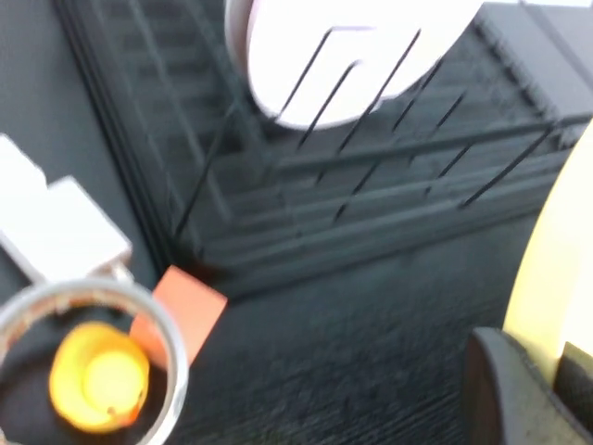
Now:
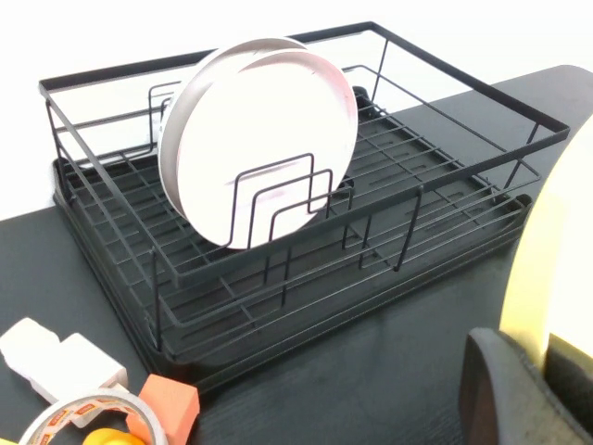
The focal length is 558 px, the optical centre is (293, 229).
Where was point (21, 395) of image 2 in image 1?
out of view
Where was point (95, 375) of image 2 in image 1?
[97, 250]
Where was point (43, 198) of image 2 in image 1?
out of view
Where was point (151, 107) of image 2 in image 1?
out of view
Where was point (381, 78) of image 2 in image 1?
out of view
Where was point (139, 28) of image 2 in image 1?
out of view
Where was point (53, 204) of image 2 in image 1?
out of view
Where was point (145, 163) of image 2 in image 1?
out of view
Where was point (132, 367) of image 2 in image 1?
[134, 243]
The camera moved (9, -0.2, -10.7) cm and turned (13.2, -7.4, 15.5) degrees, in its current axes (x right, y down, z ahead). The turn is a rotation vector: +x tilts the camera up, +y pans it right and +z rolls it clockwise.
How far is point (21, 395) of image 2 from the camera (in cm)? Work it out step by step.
Same point in image 1: out of view, so can't triangulate
Estimated depth: about 42.2 cm
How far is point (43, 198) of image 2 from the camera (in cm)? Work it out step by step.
Same point in image 1: out of view, so can't triangulate
Estimated depth: about 60.9 cm
